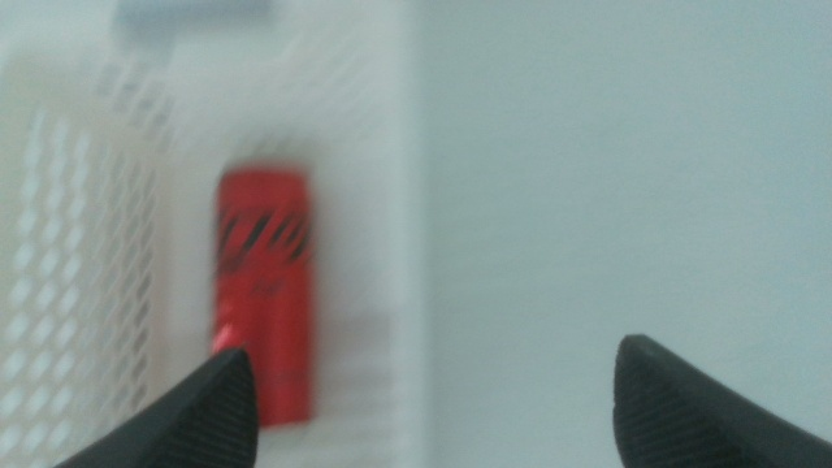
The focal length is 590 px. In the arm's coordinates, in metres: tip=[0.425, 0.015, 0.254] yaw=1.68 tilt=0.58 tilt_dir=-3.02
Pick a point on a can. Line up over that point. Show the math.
Can: at (267, 306)
Where the gripper would land: (434, 371)
Gap right in the image ≈ -0.080 m
Gap up in the image ≈ 0.035 m
Image right, in the arm's axes = (cos(yaw), sin(yaw)) = (cos(1.68), sin(1.68)) = (-0.109, 0.994)
Image up, in the arm's axes = (-sin(yaw), cos(yaw)) = (-0.994, -0.109)
Move = gap right × image right + gap up × image up = -0.080 × (-0.109, 0.994) + 0.035 × (-0.994, -0.109) = (-0.026, -0.083) m
New position = tip + move = (0.425, 0.015) + (-0.026, -0.083) = (0.399, -0.068) m
Distance to move = √((-0.026)² + (-0.083)²) = 0.087 m
Lined up already (within 0.02 m)? 0.087 ≥ 0.02, so no
